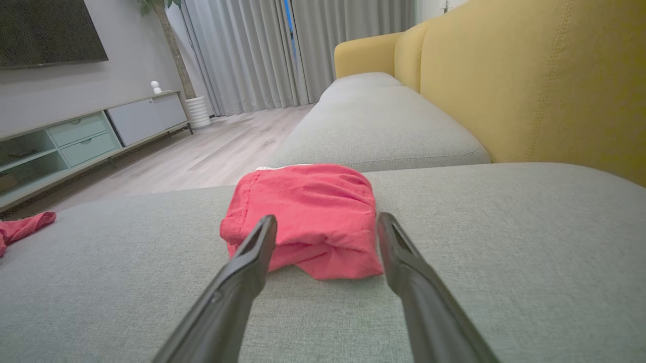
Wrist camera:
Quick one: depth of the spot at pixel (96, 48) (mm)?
2052 mm.
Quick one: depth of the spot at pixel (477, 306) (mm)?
179 mm.
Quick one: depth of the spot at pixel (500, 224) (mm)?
251 mm.
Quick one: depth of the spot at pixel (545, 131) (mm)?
451 mm.
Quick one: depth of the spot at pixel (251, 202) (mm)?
251 mm.
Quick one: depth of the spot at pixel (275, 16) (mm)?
3062 mm.
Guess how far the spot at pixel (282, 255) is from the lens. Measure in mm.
214 mm.
